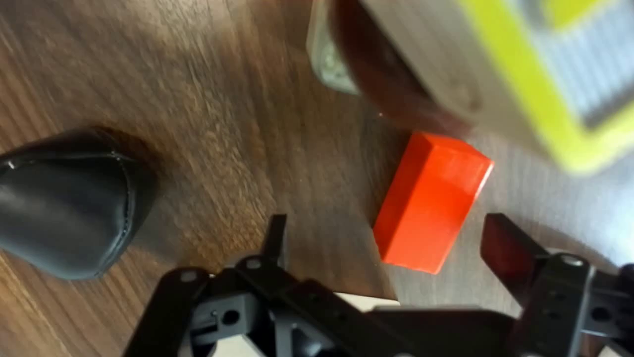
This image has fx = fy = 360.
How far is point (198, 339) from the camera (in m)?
0.106
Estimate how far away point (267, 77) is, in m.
0.162
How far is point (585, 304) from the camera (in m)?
0.091
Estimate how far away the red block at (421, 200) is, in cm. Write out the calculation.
Real size: about 3.9 cm
Endpoints: (389, 187), (465, 219)
Apparent size = sqrt((465 - 389)^2 + (219 - 187)^2) = 82 px
Distance = focal length * real size / apparent size = 360 * 3.9 / 82 = 17.1 cm
